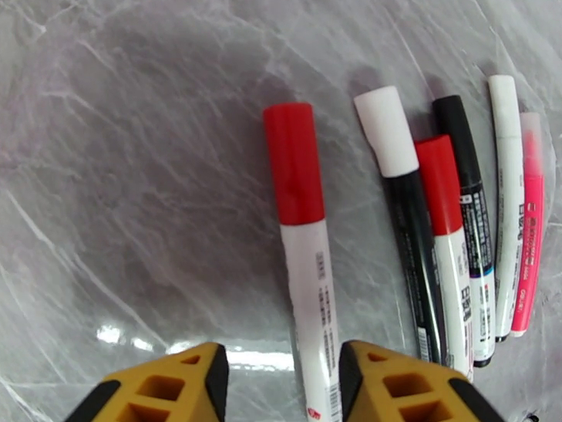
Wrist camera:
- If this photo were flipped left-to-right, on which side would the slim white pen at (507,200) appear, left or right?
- left
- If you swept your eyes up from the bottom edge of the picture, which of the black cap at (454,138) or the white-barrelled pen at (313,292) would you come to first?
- the white-barrelled pen
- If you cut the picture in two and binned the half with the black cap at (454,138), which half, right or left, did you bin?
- right
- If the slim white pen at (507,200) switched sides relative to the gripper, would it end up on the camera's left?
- yes
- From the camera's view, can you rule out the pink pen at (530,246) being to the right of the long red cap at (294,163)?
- no
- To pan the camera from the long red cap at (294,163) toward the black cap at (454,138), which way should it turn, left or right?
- right
